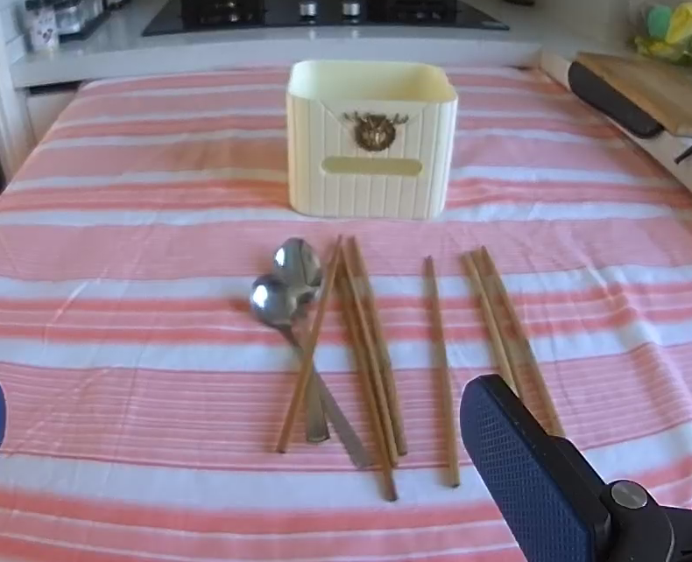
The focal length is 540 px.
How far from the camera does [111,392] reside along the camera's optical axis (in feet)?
1.154

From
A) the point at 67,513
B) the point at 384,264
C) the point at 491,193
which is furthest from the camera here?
the point at 491,193

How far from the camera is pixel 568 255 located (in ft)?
1.679

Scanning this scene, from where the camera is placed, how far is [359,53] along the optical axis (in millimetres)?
913

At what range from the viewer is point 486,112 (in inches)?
30.53

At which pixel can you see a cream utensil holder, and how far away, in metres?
(370,137), 0.487 metres

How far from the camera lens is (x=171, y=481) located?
0.997 feet

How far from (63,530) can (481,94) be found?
82.9 cm

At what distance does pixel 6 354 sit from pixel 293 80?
373 mm

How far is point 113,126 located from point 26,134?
13.71 inches

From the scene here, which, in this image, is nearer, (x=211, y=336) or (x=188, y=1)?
(x=211, y=336)

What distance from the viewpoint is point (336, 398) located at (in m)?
0.369

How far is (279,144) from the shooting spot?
25.96 inches

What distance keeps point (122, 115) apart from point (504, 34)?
2.501ft

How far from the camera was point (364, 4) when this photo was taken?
1.122 m

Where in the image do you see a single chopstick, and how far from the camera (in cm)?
(441, 370), 39.0 cm

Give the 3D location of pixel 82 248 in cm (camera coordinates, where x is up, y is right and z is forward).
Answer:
(2.9, -25.2, 47.7)

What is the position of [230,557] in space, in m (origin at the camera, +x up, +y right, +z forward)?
(-0.155, -0.056, 0.269)

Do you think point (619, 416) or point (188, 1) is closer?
point (619, 416)
